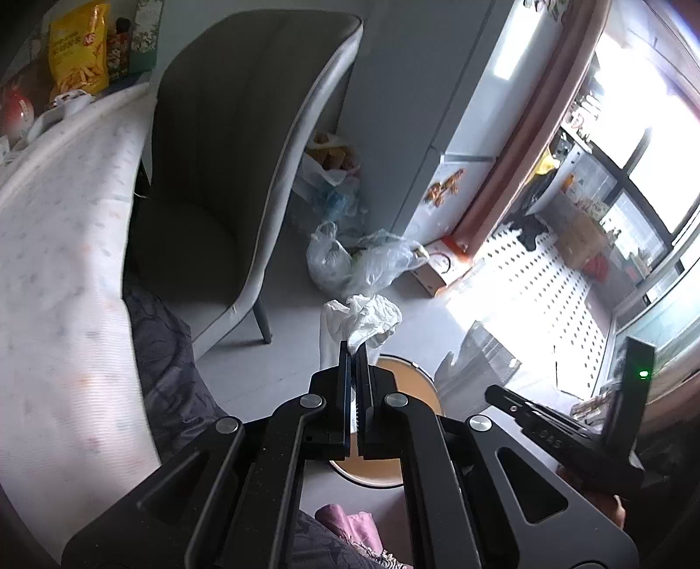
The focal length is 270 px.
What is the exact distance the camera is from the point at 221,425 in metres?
0.064

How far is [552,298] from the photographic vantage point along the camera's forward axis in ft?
4.670

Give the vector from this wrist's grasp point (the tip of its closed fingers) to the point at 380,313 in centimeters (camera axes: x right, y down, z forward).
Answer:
(1.7, -1.7, 1.4)

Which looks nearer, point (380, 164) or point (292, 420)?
point (292, 420)

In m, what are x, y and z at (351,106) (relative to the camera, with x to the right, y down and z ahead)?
(0.007, -0.700, 0.925)

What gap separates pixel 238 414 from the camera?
2.244 feet

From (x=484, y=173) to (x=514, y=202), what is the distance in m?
0.561

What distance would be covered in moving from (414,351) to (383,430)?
3.125 ft

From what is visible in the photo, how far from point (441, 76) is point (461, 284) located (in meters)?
0.947

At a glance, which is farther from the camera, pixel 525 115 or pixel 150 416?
pixel 525 115

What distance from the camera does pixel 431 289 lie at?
1140 mm

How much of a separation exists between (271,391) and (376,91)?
42.46 inches

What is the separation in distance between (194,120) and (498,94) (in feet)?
2.720

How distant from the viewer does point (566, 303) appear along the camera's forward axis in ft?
4.739

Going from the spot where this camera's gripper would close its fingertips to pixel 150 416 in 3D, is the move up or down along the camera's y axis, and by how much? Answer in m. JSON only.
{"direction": "down", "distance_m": 0.097}

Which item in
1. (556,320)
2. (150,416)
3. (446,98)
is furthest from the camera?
(556,320)

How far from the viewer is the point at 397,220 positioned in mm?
961

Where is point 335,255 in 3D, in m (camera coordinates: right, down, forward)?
(-0.047, -0.083, 0.897)

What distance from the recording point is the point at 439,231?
1.172 m

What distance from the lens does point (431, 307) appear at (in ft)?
3.647

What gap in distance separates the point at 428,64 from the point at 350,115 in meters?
0.427

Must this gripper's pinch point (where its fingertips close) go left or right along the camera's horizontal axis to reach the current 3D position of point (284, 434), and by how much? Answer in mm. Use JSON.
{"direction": "left", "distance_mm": 17}

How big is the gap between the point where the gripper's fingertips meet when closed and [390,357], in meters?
0.376

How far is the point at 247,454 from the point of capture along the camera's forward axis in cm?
6.3

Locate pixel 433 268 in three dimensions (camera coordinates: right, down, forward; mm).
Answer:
(352, -50, 1097)

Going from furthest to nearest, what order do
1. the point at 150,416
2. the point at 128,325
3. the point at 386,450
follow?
the point at 150,416, the point at 128,325, the point at 386,450

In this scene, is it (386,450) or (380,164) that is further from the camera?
(380,164)
